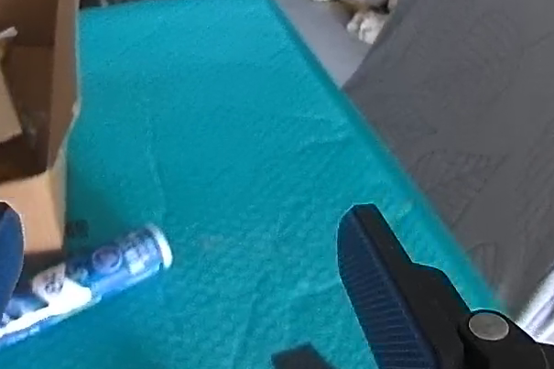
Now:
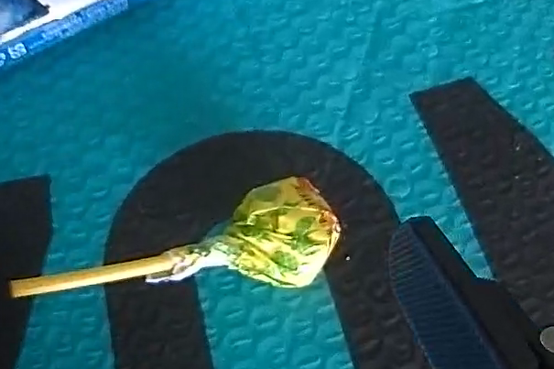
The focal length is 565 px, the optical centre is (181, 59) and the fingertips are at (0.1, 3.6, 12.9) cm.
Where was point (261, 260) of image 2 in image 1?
out of view
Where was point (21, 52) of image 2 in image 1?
[36, 331]
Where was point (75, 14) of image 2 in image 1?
[70, 309]
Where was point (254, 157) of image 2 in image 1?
out of view
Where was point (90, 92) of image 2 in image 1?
[80, 353]
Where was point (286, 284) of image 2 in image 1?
out of view
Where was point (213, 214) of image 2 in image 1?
out of view
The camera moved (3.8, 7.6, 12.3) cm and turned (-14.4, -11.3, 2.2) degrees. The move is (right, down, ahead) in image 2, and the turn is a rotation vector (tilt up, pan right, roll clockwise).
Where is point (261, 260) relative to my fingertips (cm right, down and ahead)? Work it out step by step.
Match in image 1: out of view, so can't triangulate
Depth ≈ 12.2 cm
Right of the camera ≈ 1.8 cm
Down from the camera ≈ 4.6 cm
From the fingertips = (right, down, depth) - fingertips = (1.8, 4.6, 12.2) - (0.1, 3.6, 12.9) = (1.7, 1.0, -0.7) cm
If I closed now, would that point be between the fingertips? yes
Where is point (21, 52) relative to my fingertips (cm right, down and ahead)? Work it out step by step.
Match in image 1: (36, 331)
Lens distortion: too large to triangulate
Depth ≈ 18.3 cm
Right of the camera = (x - centre x) × depth / focal length = (21 - 181) × 18.3 / 565 = -5.2 cm
Down from the camera = (y - centre y) × depth / focal length = (52 - 59) × 18.3 / 565 = -0.2 cm
From the fingertips = (right, down, depth) - fingertips = (-5.2, -0.2, 18.3) - (0.1, 3.6, 12.9) = (-5.3, -3.8, 5.4) cm
If I closed now, would that point be between the fingertips? no
